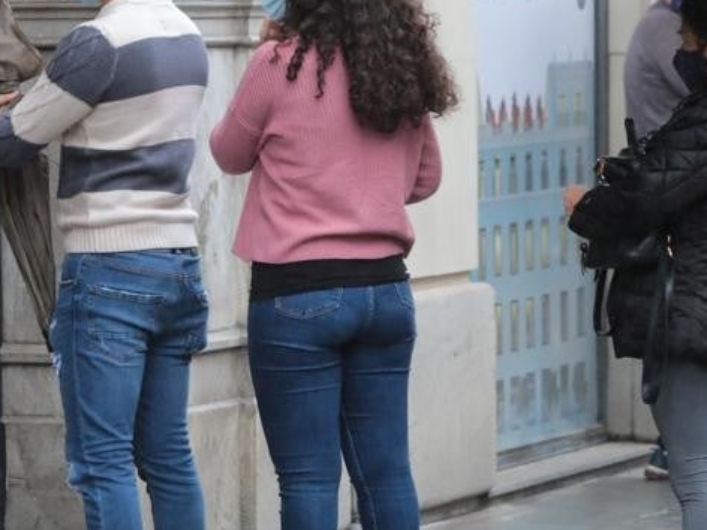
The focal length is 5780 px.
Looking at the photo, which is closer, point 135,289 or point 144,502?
point 135,289

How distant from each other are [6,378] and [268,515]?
3.85 ft

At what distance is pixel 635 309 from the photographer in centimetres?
1321

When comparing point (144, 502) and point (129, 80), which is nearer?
point (129, 80)

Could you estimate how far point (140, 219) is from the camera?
43.7 feet

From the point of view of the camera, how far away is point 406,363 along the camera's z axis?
1357 cm

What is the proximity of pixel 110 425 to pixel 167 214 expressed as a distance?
1.68 feet

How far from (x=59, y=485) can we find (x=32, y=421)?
0.68ft

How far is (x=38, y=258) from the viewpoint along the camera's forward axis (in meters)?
14.6

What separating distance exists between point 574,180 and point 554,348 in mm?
696

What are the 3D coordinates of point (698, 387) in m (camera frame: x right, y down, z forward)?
(0.79, 0.28, 13.23)

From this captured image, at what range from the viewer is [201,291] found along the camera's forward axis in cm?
1364

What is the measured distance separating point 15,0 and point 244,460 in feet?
5.55

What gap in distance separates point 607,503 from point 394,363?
680cm

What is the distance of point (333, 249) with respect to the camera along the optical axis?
1307 cm

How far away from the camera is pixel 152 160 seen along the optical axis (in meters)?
13.3

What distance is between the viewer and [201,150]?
17.1m

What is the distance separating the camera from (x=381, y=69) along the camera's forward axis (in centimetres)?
1295

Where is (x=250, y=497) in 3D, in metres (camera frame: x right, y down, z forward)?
(-0.31, 0.70, 17.33)

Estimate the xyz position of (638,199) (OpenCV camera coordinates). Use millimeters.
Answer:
(641, -146, 12983)

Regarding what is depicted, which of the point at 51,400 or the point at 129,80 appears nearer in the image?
the point at 129,80
